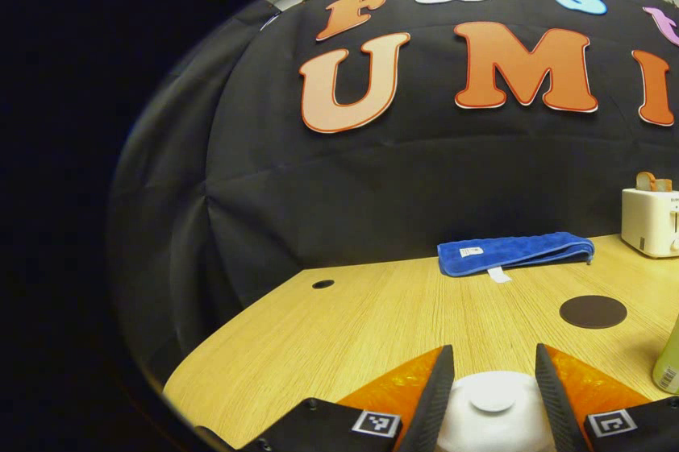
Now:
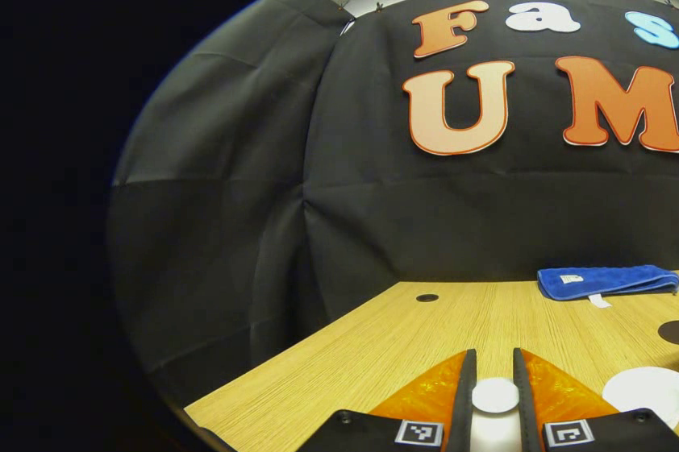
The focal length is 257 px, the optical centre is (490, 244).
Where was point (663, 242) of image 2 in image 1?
[577, 207]
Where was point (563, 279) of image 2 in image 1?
[461, 252]
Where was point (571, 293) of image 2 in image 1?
[468, 268]
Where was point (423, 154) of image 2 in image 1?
[313, 134]
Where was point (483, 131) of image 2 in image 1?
[371, 103]
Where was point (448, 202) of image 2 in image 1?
[337, 181]
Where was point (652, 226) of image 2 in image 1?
[561, 191]
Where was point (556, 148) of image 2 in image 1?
[449, 114]
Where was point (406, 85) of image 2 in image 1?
[303, 68]
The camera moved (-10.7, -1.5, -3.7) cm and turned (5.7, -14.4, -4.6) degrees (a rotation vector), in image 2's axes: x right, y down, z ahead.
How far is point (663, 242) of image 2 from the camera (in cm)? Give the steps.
In image 1: (577, 207)
Lens distortion: too large to triangulate
Depth by eye ≈ 61.7 cm
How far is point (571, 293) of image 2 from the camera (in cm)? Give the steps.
In image 1: (468, 268)
Lens distortion: too large to triangulate
Depth by eye ≈ 57.4 cm
